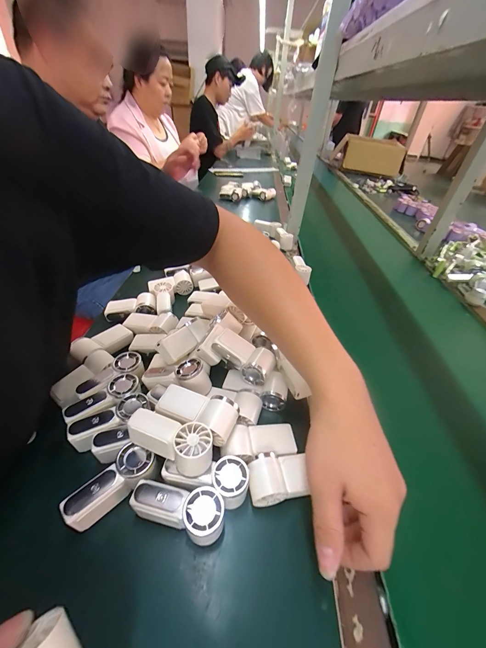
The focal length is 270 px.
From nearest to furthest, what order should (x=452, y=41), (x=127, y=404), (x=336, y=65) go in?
(x=452, y=41), (x=127, y=404), (x=336, y=65)

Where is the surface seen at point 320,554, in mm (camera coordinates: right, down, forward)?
(64, 189, 221)

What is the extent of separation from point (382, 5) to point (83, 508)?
0.74 m

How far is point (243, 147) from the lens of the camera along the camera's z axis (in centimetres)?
179.5

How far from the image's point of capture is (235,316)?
451 millimetres

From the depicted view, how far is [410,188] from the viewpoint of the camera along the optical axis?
1429mm

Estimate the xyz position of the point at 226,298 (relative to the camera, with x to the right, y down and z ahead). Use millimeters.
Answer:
(-32, -48, 505)

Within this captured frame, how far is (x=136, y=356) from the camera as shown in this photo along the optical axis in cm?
40.6

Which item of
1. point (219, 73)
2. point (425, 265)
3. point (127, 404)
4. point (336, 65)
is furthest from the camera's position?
point (219, 73)

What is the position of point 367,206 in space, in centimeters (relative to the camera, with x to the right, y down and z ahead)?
(56.0, -52.7, 120.4)

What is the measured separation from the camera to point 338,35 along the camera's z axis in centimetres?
52.1

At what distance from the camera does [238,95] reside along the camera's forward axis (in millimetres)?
1986

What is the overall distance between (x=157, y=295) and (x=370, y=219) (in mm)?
1010

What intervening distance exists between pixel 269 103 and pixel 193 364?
8.947 ft

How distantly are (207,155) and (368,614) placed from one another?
1499mm

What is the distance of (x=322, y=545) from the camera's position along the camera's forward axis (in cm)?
22.1

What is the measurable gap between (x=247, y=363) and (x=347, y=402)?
0.16 metres

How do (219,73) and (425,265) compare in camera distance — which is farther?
(219,73)

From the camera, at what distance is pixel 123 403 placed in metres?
0.35

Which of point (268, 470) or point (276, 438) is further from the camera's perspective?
point (276, 438)

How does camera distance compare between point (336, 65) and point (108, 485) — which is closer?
point (108, 485)

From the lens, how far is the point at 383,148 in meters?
1.48

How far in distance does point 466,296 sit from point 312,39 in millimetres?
1286
